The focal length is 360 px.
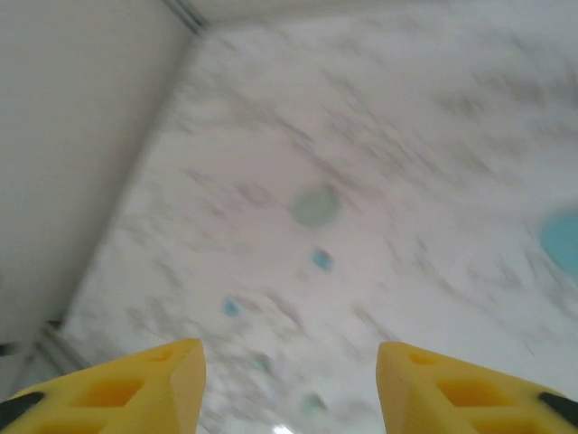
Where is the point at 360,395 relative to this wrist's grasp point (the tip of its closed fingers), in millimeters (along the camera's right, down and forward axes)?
(74, 148, 277)

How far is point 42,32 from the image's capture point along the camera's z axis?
0.612m

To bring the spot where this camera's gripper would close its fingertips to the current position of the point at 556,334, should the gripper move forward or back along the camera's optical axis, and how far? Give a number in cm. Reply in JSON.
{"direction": "forward", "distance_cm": 21.2}

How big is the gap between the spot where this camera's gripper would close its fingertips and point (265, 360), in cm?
37.6

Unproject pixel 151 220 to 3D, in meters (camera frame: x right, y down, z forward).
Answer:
(-0.255, 0.001, 0.657)

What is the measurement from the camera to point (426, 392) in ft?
0.209

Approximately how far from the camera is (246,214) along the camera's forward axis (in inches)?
21.23

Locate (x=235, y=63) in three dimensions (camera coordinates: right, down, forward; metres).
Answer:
(-0.104, -0.302, 0.686)

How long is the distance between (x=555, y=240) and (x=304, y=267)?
263mm

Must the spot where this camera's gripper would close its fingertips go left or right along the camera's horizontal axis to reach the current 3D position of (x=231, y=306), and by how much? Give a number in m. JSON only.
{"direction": "left", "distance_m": 0.080}

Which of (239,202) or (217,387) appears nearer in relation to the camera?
(217,387)

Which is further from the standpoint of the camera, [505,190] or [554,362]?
[505,190]

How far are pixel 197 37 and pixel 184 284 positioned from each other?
1.983 ft

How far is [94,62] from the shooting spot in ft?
2.257

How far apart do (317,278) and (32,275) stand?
0.582 metres

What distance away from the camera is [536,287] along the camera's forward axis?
0.323 metres

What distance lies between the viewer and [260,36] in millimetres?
674

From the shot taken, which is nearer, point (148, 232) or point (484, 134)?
point (484, 134)

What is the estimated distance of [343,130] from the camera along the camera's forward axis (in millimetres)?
497

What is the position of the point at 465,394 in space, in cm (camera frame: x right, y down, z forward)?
(3.5, 3.5, 7.1)

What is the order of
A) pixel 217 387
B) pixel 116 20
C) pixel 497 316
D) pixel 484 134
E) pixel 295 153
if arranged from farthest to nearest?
pixel 116 20
pixel 295 153
pixel 217 387
pixel 484 134
pixel 497 316

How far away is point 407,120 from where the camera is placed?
17.73 inches

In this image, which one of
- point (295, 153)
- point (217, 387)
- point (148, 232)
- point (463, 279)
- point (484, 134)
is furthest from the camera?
point (148, 232)

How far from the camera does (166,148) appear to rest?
0.710 metres

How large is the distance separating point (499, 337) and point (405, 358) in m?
0.309

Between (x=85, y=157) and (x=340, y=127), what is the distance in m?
0.526

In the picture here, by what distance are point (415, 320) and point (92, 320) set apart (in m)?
0.572
